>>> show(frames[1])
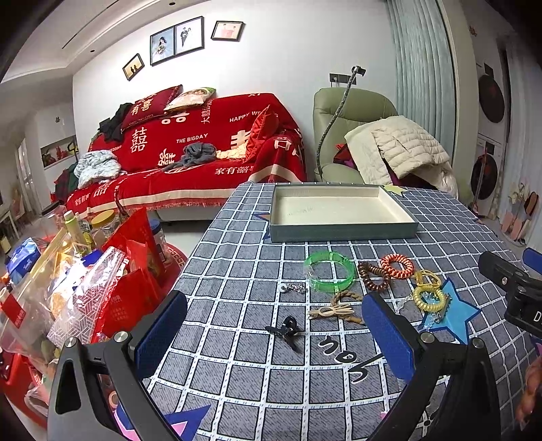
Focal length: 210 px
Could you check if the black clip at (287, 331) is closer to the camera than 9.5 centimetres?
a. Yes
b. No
b.
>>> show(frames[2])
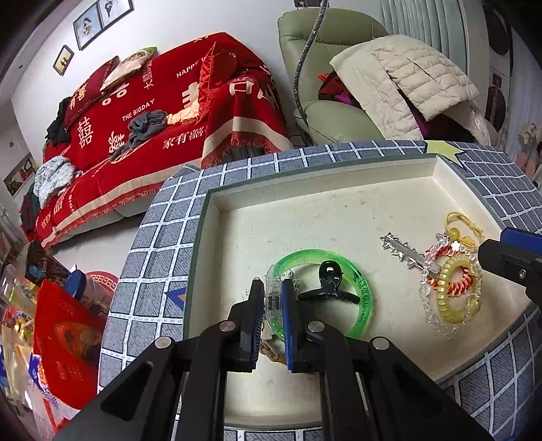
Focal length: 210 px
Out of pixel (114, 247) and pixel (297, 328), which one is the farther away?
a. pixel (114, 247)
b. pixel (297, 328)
a.
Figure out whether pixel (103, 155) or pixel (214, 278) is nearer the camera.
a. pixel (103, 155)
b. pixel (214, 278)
b.
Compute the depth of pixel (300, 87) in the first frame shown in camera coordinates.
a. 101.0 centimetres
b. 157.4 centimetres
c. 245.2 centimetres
b.
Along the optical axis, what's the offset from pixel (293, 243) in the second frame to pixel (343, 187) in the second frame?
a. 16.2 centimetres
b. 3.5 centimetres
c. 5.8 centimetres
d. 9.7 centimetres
b.
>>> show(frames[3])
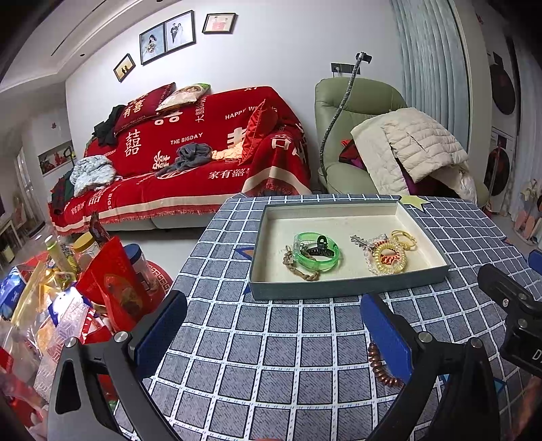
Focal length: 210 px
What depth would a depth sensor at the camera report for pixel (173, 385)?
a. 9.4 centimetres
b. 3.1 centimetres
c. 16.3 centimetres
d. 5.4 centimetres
c.
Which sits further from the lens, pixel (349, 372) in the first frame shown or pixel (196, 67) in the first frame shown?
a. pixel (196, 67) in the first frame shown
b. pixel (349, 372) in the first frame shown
a.
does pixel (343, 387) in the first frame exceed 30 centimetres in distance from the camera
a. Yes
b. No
b.
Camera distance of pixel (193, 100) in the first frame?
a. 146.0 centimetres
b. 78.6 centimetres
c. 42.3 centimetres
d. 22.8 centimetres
a.
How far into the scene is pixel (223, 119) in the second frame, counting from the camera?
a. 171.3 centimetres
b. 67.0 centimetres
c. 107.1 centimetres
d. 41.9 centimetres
b.
